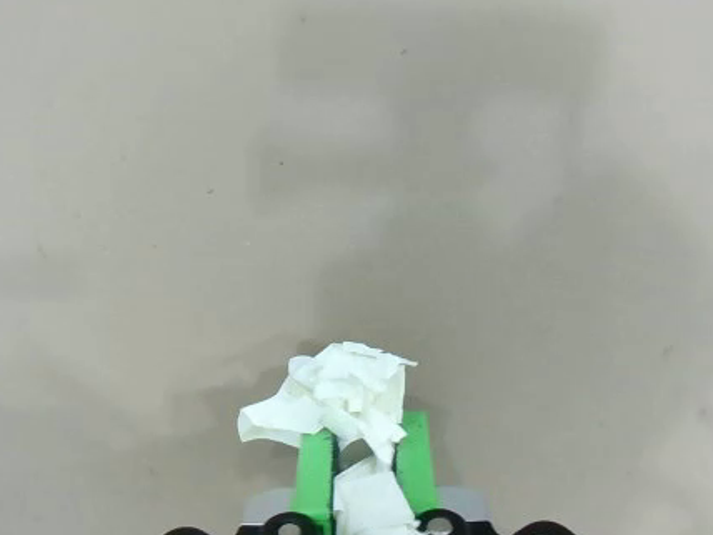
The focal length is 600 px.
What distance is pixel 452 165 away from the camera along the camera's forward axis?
0.147m

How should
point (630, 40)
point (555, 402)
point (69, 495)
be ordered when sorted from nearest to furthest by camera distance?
point (630, 40) < point (555, 402) < point (69, 495)

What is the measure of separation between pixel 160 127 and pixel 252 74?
0.028 metres

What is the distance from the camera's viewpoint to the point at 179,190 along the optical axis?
15.5 cm

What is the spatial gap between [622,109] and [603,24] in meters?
0.022

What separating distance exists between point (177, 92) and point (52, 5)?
50mm

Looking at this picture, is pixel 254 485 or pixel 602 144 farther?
pixel 254 485

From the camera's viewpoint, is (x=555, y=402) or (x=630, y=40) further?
(x=555, y=402)

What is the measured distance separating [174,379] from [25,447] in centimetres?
6.8

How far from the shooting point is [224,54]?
146 mm

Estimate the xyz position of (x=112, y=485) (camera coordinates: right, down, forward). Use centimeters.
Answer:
(-8.0, 7.0, 17.8)

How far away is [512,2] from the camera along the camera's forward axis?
0.448 feet

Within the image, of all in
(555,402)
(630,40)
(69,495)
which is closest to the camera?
(630,40)

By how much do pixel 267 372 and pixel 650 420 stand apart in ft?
0.360

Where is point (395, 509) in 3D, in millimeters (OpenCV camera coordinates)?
(7, 45, 107)

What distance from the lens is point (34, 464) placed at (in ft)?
0.590

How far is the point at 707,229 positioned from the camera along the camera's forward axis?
0.143 metres

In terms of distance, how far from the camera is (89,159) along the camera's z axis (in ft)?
0.510

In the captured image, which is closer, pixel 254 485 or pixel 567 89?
pixel 567 89

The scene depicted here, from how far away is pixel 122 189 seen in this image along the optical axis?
15.6 centimetres

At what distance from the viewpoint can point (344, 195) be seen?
0.495 feet

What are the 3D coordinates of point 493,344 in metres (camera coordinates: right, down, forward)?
(0.036, 0.020, 0.155)

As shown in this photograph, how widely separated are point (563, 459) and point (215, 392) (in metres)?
0.101
